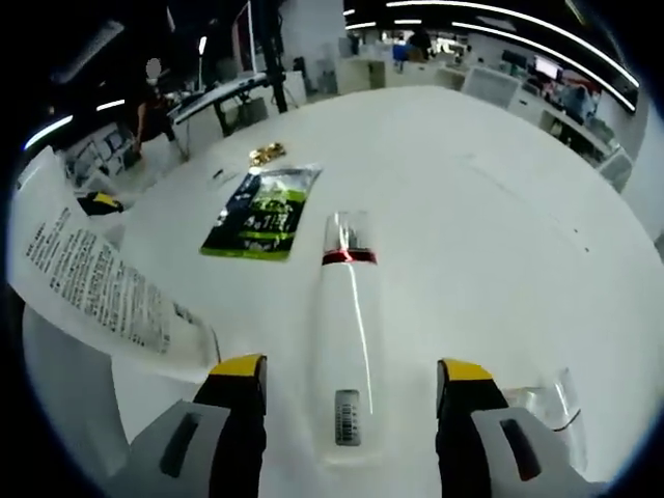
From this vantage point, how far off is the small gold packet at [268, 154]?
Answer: 12.9 inches.
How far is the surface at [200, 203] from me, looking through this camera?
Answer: About 10.8 inches.
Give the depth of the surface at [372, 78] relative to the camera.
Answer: 103.5 inches, roughly.
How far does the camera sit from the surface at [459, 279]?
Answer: Depth: 6.5 inches.
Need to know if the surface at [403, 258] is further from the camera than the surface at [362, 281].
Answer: yes
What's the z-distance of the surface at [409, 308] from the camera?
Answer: Around 6.1 inches.
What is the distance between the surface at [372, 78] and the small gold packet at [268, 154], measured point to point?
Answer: ~142.9 inches
